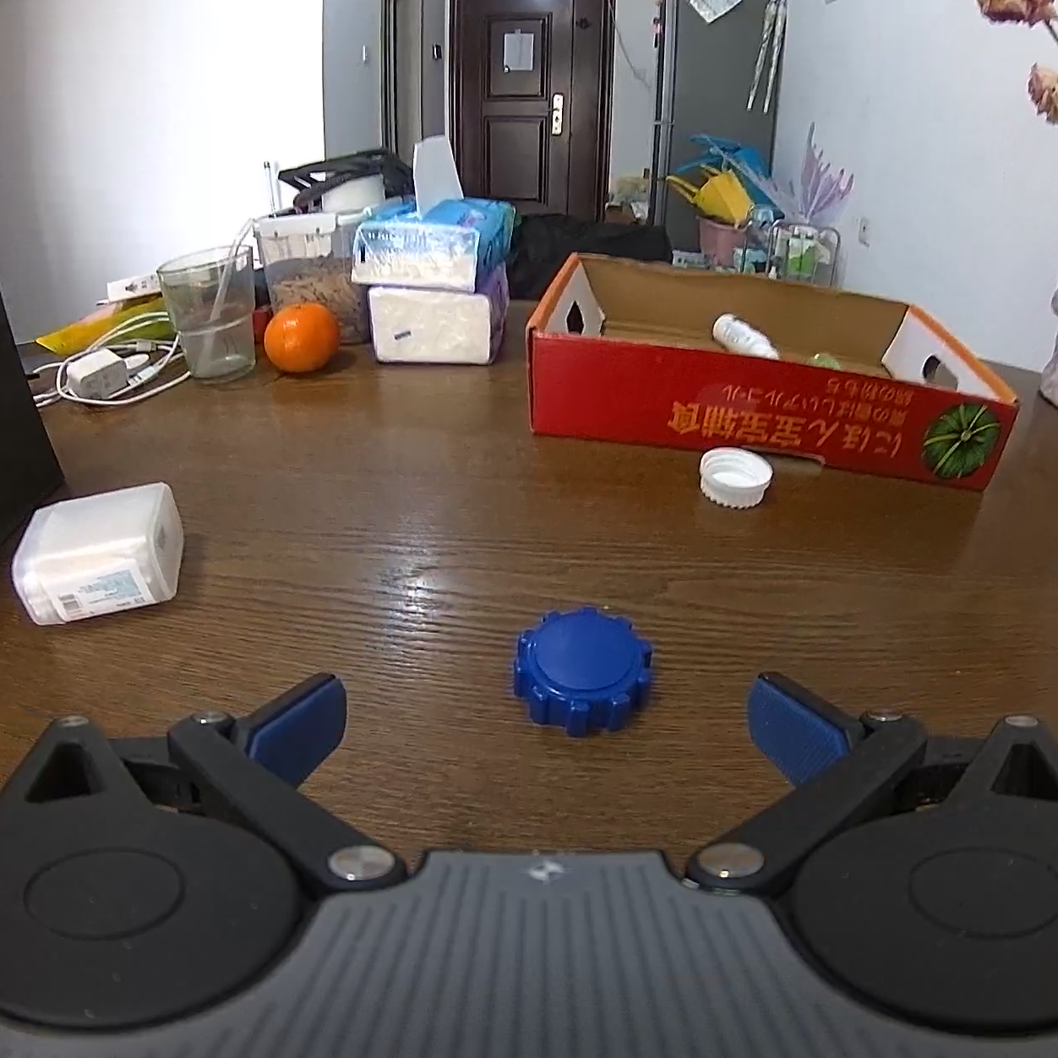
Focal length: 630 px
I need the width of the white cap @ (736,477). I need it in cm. approx. 4 centimetres
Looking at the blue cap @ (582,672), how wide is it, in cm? approx. 5 centimetres
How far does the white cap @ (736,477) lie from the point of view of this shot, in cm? approx. 34 centimetres
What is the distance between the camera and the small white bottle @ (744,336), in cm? approx. 50 centimetres
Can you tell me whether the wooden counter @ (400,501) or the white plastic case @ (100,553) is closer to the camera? the white plastic case
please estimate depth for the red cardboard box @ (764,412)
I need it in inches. approx. 14 inches
